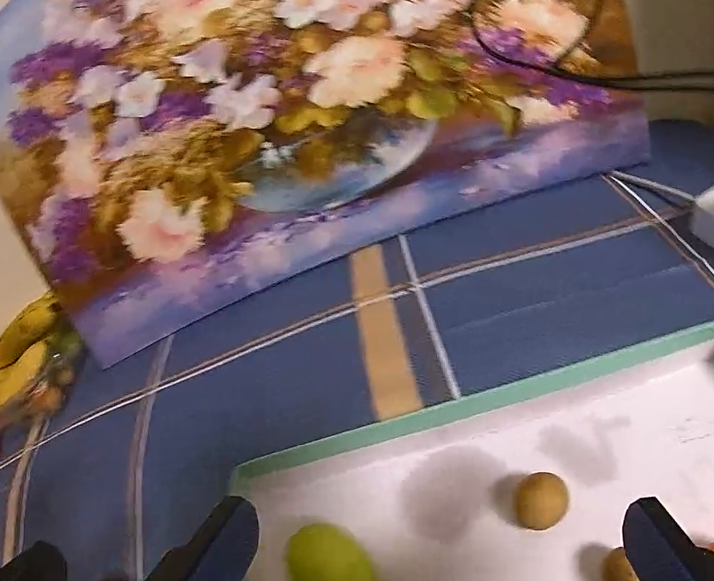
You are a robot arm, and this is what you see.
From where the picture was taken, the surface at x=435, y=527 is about nineteen centimetres away.
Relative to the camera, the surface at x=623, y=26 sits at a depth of twenty-nine centimetres.
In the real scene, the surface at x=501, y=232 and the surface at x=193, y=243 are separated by twenty-six centimetres, point to point.
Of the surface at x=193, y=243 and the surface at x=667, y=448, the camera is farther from the surface at x=193, y=243.
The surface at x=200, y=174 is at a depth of thirty-five centimetres.
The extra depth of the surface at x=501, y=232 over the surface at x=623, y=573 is twenty-one centimetres.
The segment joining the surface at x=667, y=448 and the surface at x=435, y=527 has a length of twelve centimetres.
